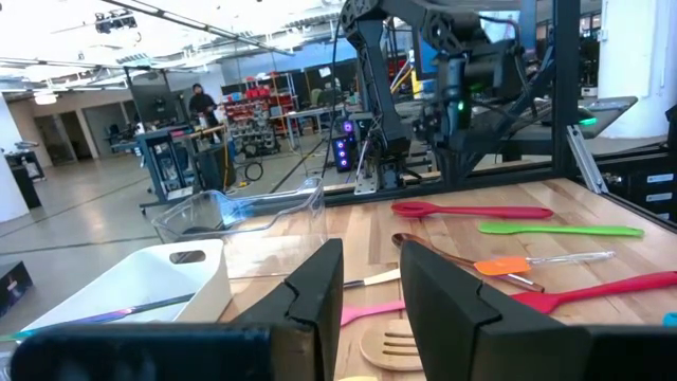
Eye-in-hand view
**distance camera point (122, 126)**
499.9 cm

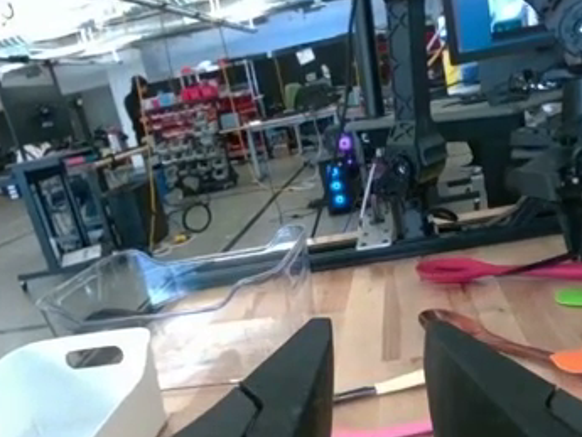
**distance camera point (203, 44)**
519.8 cm

